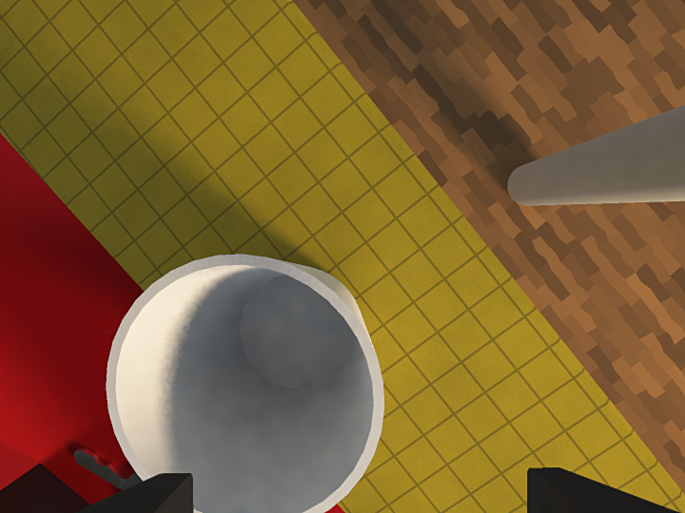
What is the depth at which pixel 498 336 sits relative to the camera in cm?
21.4

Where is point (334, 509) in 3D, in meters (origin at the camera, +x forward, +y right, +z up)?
(0.230, -0.004, -0.115)

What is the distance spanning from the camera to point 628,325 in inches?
43.47

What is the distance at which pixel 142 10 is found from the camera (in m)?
0.219

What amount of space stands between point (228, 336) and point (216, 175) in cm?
7.0

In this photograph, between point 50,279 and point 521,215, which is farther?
point 521,215

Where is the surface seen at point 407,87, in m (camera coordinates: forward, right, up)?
(1.114, 0.143, 0.371)

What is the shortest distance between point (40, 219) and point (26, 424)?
99 mm

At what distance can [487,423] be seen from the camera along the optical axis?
218 millimetres

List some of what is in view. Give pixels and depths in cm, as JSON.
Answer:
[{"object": "cup", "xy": [247, 385], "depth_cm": 21.2}]

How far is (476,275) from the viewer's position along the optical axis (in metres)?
0.213

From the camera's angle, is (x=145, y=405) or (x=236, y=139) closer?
(x=145, y=405)

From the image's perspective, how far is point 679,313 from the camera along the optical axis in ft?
3.574

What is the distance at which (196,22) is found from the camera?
0.217 meters

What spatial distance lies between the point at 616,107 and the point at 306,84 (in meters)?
1.066

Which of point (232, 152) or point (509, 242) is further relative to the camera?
point (509, 242)

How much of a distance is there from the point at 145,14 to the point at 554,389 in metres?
0.238

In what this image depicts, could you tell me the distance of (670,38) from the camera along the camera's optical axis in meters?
1.042
